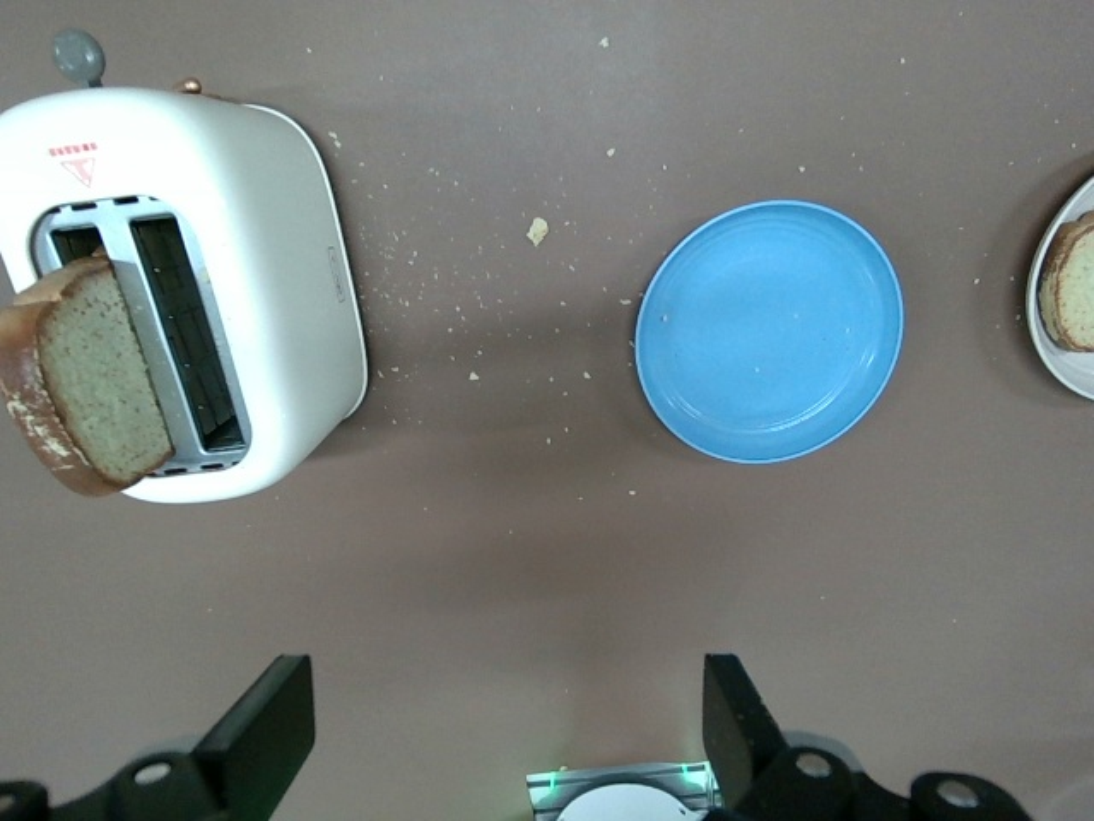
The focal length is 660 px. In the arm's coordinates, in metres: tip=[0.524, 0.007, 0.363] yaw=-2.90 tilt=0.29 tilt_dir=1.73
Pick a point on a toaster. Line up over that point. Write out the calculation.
Toaster: pixel (202, 195)
Spot straight below the gripper: (549, 323)
Gap right in the picture ≈ -0.166 m
Gap up in the picture ≈ 0.105 m
Picture right, in the arm's axes = (cos(yaw), sin(yaw)) = (cos(-2.90), sin(-2.90)) = (-0.971, -0.239)
Picture up, in the arm's axes = (-sin(yaw), cos(yaw)) = (0.239, -0.971)
Move = gap right × picture right + gap up × picture up = -0.166 × (-0.971, -0.239) + 0.105 × (0.239, -0.971) = (0.186, -0.062) m
Target = tip + move = (0.524, 0.007) + (0.186, -0.062) = (0.710, -0.055) m
Length of the move = √(0.186² + (-0.062)²) = 0.196 m
Lined up before moving (within 0.02 m)? 0.196 ≥ 0.02, so no
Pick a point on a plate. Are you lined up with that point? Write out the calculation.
Plate: pixel (770, 334)
Spot straight below the gripper: (549, 323)
Gap right in the picture ≈ 0.169 m
Gap up in the picture ≈ -0.011 m
Picture right, in the arm's axes = (cos(yaw), sin(yaw)) = (cos(-2.90), sin(-2.90)) = (-0.971, -0.239)
Picture up, in the arm's axes = (-sin(yaw), cos(yaw)) = (0.239, -0.971)
Move = gap right × picture right + gap up × picture up = 0.169 × (-0.971, -0.239) + (-0.011) × (0.239, -0.971) = (-0.167, -0.030) m
Target = tip + move = (0.524, 0.007) + (-0.167, -0.030) = (0.357, -0.023) m
Length of the move = √((-0.167)² + (-0.030)²) = 0.170 m
Lined up (within 0.02 m)? 0.170 ≥ 0.02, so no
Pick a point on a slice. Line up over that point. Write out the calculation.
Slice: pixel (74, 368)
Spot straight below the gripper: (549, 323)
Gap right in the picture ≈ -0.213 m
Gap up in the picture ≈ 0.033 m, after correcting for the viewing angle (in raw pixels, the point is below the landing spot)
Picture right, in the arm's axes = (cos(yaw), sin(yaw)) = (cos(-2.90), sin(-2.90)) = (-0.971, -0.239)
Picture up, in the arm's axes = (-sin(yaw), cos(yaw)) = (0.239, -0.971)
Move = gap right × picture right + gap up × picture up = -0.213 × (-0.971, -0.239) + 0.033 × (0.239, -0.971) = (0.215, 0.019) m
Target = tip + move = (0.524, 0.007) + (0.215, 0.019) = (0.739, 0.026) m
Length of the move = √(0.215² + 0.019²) = 0.216 m
Lined up before moving (within 0.02 m)? 0.216 ≥ 0.02, so no
